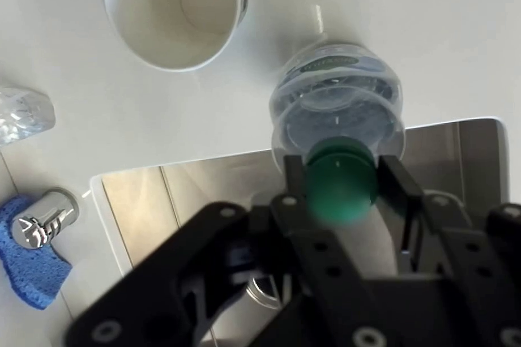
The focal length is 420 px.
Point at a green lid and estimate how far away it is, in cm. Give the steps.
Position in the image: (341, 183)
Edge pixels: (338, 137), (344, 223)
Apparent size = √((344 − 338)² + (223 − 137)²) = 86 px
Physical size ≈ 3.6 cm
Distance from the camera = focal length × physical size / apparent size = 420 × 3.6 / 86 = 17.6 cm
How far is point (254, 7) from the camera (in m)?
0.362
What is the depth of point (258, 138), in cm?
40.4
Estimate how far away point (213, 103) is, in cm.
39.9
